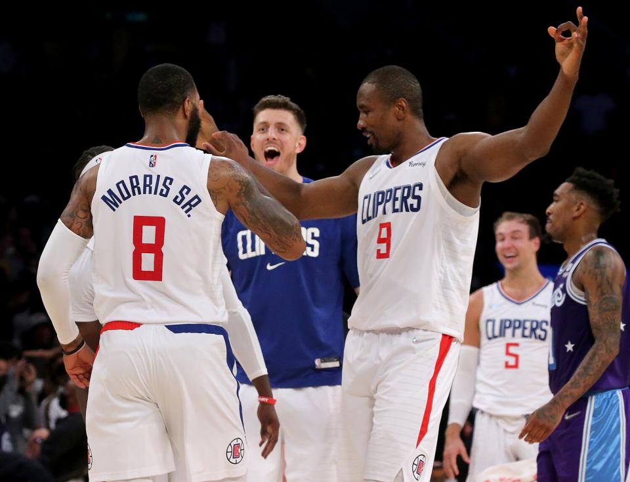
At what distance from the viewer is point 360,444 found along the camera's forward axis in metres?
8.37

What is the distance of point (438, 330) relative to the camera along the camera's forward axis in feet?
26.7

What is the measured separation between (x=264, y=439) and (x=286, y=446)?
0.41m

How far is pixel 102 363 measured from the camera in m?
7.21

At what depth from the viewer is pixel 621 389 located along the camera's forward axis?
33.6ft

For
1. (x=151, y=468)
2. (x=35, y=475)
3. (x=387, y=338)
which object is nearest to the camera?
(x=151, y=468)

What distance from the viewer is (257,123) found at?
11.4 metres

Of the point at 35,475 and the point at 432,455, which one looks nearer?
the point at 432,455

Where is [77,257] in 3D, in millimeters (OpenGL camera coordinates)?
(-1006, -69, -7664)

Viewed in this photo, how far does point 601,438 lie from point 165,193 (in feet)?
12.1

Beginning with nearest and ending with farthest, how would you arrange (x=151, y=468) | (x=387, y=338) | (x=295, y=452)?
(x=151, y=468)
(x=387, y=338)
(x=295, y=452)

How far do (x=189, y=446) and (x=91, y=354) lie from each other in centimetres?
148

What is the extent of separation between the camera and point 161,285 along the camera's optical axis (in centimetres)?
721

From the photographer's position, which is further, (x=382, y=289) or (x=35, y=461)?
(x=35, y=461)

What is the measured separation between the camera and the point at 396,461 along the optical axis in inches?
306

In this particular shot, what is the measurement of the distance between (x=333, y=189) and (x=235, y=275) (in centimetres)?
145

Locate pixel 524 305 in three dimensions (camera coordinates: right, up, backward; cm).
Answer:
(166, -51, -1439)

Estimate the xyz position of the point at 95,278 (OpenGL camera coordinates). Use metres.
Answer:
(-0.91, -0.15, -7.50)

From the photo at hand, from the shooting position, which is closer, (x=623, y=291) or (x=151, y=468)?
(x=151, y=468)

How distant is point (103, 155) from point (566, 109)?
6.53ft

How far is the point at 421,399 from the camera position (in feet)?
26.0

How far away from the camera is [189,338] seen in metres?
7.15

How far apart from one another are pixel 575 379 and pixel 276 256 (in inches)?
76.0
